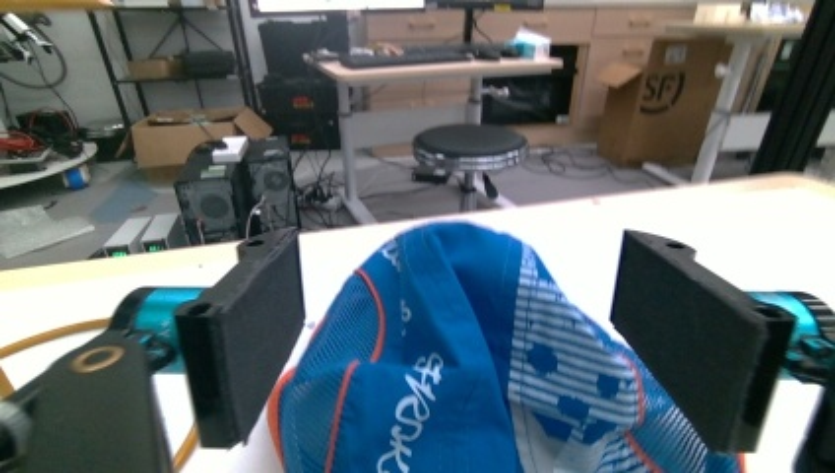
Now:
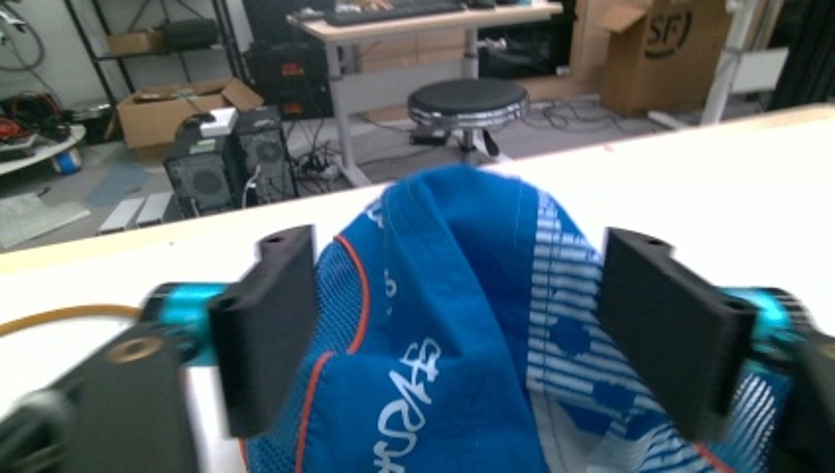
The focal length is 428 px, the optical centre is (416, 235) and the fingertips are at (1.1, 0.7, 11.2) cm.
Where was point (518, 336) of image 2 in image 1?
[503, 357]
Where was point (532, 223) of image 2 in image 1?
[516, 270]
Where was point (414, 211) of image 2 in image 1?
[427, 256]
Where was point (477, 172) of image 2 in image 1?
[476, 228]
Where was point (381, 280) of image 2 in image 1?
[396, 308]
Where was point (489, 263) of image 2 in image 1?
[482, 298]
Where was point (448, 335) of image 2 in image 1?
[449, 351]
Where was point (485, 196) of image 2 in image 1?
[482, 247]
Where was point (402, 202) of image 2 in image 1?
[417, 248]
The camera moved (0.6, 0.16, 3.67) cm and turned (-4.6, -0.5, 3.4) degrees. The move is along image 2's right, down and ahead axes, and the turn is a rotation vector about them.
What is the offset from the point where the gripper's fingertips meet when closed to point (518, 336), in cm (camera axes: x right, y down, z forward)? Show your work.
Match in image 1: (503, 357)
Lens distortion: small, but the shift is too small to rely on once the turn is undone
Depth ≈ 11.9 cm
Right of the camera = (x - centre x) * depth / focal length = (518 - 416) * 11.9 / 428 = 2.8 cm
Down from the camera = (y - centre y) * depth / focal length = (336 - 235) * 11.9 / 428 = 2.8 cm
From the fingertips = (right, down, depth) - fingertips = (2.8, 2.8, 11.9) - (1.1, 0.7, 11.2) = (1.7, 2.1, 0.7) cm
Is that point where the fingertips would close? no
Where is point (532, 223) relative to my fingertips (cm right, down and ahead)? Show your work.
Match in image 1: (516, 270)
Lens distortion: small, but the shift is too small to rely on once the turn is undone
Depth ≈ 11.8 cm
Right of the camera = (x - centre x) * depth / focal length = (532 - 416) * 11.8 / 428 = 3.2 cm
Down from the camera = (y - centre y) * depth / focal length = (223 - 235) * 11.8 / 428 = -0.3 cm
From the fingertips = (right, down, depth) - fingertips = (3.2, -0.3, 11.8) - (1.1, 0.7, 11.2) = (2.1, -1.0, 0.6) cm
Is that point where the fingertips would close? maybe
